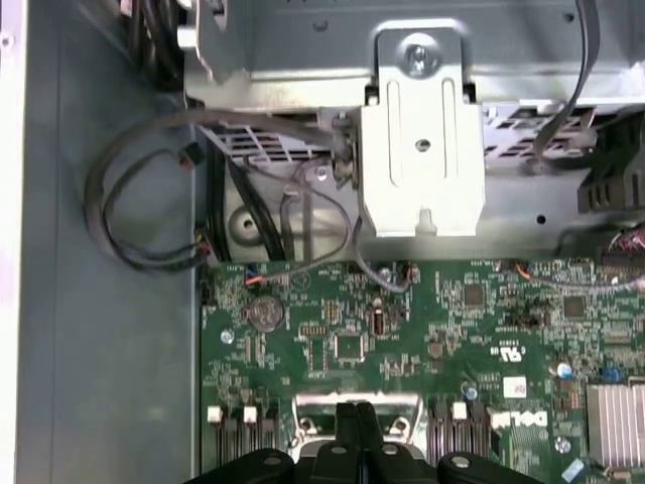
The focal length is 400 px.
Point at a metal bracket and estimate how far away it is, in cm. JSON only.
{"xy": [421, 143], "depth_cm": 15.9}
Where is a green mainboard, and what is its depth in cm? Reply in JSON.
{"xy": [482, 328], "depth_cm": 23.3}
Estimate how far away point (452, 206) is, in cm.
15.6
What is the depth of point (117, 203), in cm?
15.4
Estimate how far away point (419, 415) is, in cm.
23.2
